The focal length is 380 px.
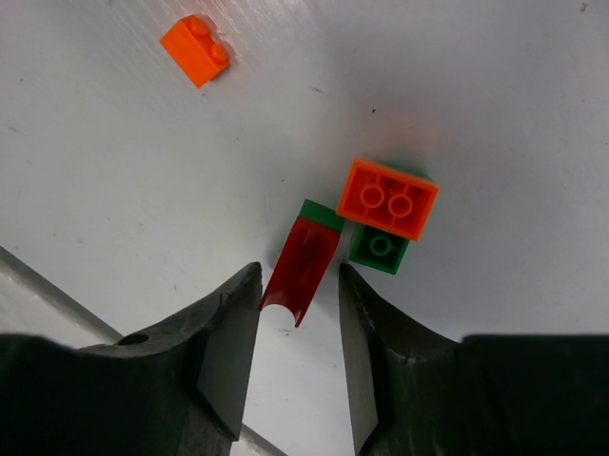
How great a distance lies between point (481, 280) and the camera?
0.445 ft

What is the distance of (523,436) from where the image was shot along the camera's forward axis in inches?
1.12

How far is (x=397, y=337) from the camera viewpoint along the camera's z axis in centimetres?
7.7

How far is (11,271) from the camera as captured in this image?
21.1 cm

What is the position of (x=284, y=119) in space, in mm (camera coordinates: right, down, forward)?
(-8, -33, 115)

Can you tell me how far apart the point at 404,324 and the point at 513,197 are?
2.26 inches

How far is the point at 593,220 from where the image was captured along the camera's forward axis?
0.366 ft

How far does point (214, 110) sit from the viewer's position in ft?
0.389

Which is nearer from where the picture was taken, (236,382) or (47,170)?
(236,382)

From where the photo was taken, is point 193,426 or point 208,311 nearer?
point 193,426

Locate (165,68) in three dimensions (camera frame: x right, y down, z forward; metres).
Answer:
(-0.045, -0.048, 0.114)

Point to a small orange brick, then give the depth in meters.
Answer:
(195,48), 0.102 meters

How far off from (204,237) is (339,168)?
0.069 m

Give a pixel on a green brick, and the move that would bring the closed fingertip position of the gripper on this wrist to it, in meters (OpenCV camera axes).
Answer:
(379, 250), offset (0.026, -0.011, -0.032)

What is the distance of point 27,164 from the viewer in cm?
15.5

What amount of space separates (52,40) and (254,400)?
21.7cm

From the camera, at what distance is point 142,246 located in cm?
17.0

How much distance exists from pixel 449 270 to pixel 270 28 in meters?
0.100

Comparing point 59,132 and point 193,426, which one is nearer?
point 193,426
